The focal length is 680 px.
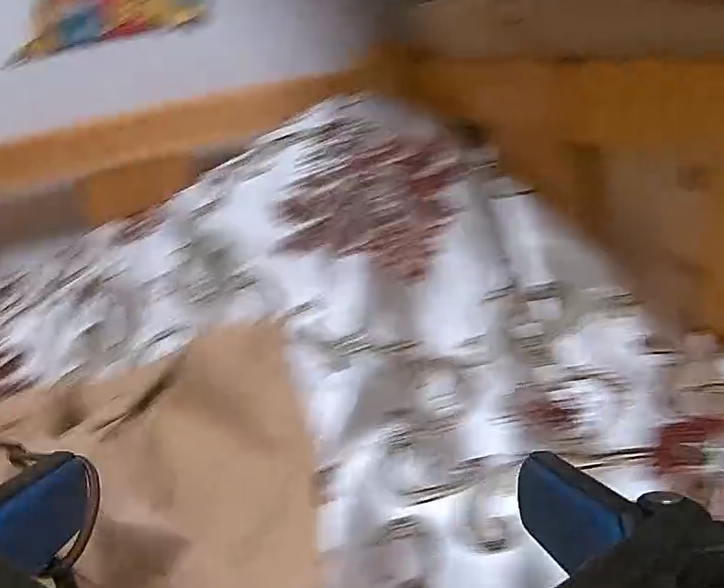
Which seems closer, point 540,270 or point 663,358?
point 663,358

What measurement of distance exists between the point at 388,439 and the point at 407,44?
1.767 ft

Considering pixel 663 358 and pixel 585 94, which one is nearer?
pixel 663 358

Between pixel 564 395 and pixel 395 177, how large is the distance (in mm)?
280

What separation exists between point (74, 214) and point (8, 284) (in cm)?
11.9

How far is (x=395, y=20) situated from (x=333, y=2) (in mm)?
81

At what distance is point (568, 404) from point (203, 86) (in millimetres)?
612

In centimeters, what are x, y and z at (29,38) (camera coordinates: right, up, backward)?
(-38.7, 30.4, -69.7)

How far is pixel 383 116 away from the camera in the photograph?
2.021ft

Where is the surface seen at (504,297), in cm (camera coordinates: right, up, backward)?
(9.6, -0.2, -45.4)

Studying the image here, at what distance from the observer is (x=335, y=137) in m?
0.599

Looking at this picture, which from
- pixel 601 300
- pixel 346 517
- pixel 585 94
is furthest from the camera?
pixel 585 94

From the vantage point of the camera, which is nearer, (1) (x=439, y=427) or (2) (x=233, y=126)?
(1) (x=439, y=427)

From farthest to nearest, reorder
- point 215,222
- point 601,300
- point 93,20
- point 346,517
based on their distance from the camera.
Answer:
point 93,20, point 215,222, point 601,300, point 346,517

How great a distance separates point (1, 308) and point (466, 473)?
20.77 inches

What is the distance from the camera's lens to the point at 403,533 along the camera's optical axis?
0.259 metres

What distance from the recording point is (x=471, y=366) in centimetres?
40.0

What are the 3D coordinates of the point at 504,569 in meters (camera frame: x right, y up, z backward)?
(0.049, -0.092, -0.213)

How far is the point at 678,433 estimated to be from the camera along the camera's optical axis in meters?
0.232

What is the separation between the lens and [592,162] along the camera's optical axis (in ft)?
1.531

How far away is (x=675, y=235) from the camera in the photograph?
1.288 feet

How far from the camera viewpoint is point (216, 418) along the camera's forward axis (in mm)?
384

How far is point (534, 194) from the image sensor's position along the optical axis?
1.697ft
